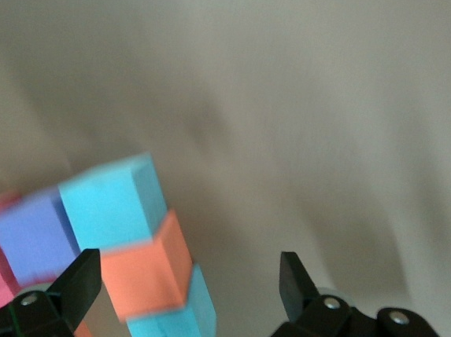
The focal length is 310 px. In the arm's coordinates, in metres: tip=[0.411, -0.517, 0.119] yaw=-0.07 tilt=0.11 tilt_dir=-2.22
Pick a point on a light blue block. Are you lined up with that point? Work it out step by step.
Light blue block: pixel (113, 203)
Going straight down, the gripper lands at: (207, 193)
Offset right in the image ≈ -0.067 m
Offset up in the image ≈ 0.011 m (measured in the arm's xy plane; from this camera angle, the point appears below the landing spot)
Image right, in the arm's axes = (cos(yaw), sin(yaw)) = (cos(-0.07), sin(-0.07)) = (0.998, -0.070)
Image up, in the arm's axes = (-sin(yaw), cos(yaw)) = (0.070, 0.998)
Move = offset right × image right + offset up × image up = -0.067 × (0.998, -0.070) + 0.011 × (0.070, 0.998) = (-0.066, 0.016) m
Goal = tip + move = (0.411, -0.517) + (-0.066, 0.016) = (0.345, -0.501) m
Distance to move = √((-0.066)² + 0.016²) = 0.068 m
Lined up (within 0.02 m)? 0.068 ≥ 0.02, so no
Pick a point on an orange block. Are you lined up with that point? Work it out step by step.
Orange block: pixel (145, 270)
Going straight down, the gripper lands at: (207, 193)
Offset right in the image ≈ -0.046 m
Offset up in the image ≈ -0.043 m
Image right, in the arm's axes = (cos(yaw), sin(yaw)) = (cos(-0.07), sin(-0.07)) = (0.998, -0.070)
Image up, in the arm's axes = (-sin(yaw), cos(yaw)) = (0.070, 0.998)
Move = offset right × image right + offset up × image up = -0.046 × (0.998, -0.070) + (-0.043) × (0.070, 0.998) = (-0.049, -0.040) m
Goal = tip + move = (0.411, -0.517) + (-0.049, -0.040) = (0.362, -0.557) m
Distance to move = √((-0.049)² + (-0.040)²) = 0.063 m
Lined up (within 0.02 m)? 0.063 ≥ 0.02, so no
